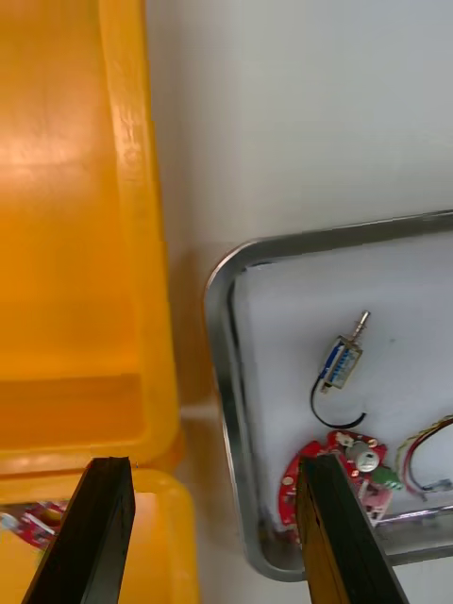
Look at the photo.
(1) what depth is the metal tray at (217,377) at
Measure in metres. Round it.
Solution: 0.22
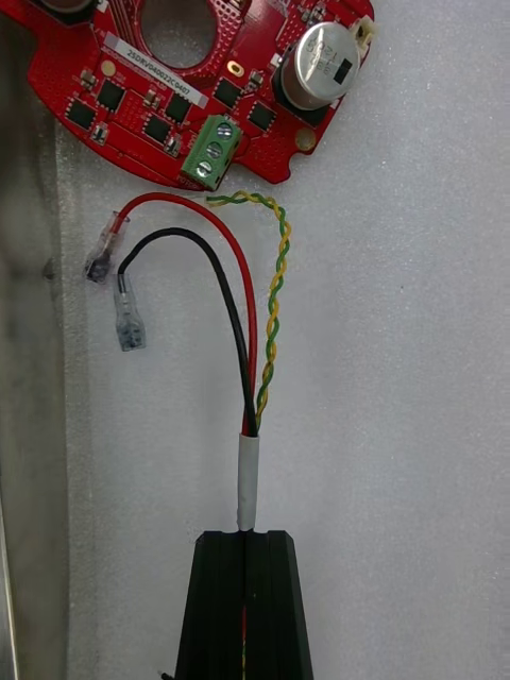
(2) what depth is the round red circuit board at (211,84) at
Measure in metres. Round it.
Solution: 0.11
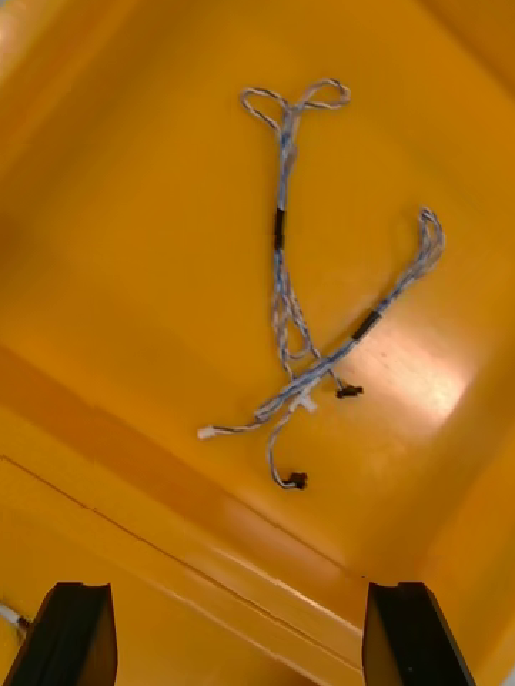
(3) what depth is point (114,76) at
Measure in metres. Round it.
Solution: 0.25
